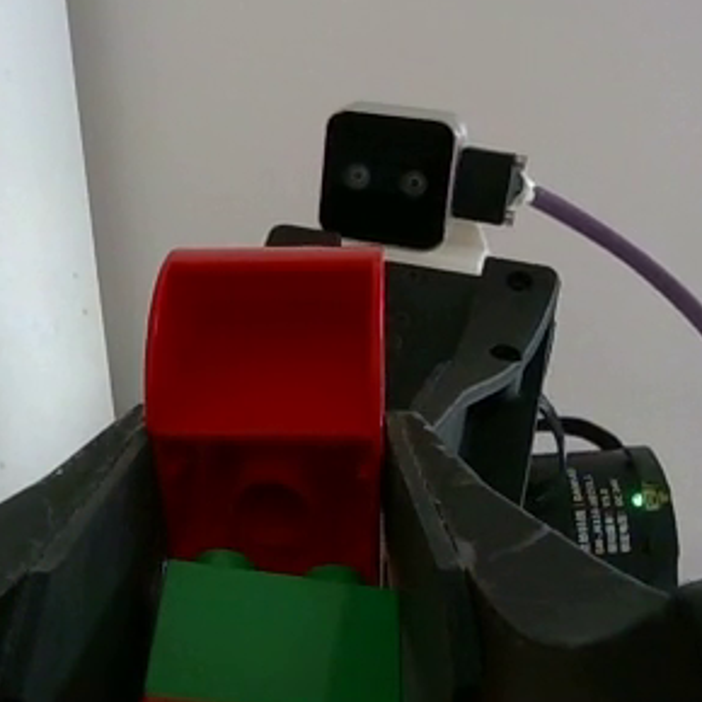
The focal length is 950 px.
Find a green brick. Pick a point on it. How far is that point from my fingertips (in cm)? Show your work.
Where the fingertips would meet: pixel (289, 426), depth ≈ 14.9 cm
Green brick: pixel (250, 637), depth ≈ 10.6 cm
Forward = object depth − fingertip depth = 10.6 − 14.9 = -4.3 cm
Right of the fingertips ≈ -0.3 cm
Down from the fingertips ≈ 1.9 cm
Straight-line distance = √(forward² + right² + down²) = √((-4.3)² + (-0.3)² + 1.9²) = 4.7 cm
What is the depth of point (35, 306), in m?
0.616
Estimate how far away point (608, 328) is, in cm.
78.0
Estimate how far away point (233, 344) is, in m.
0.128
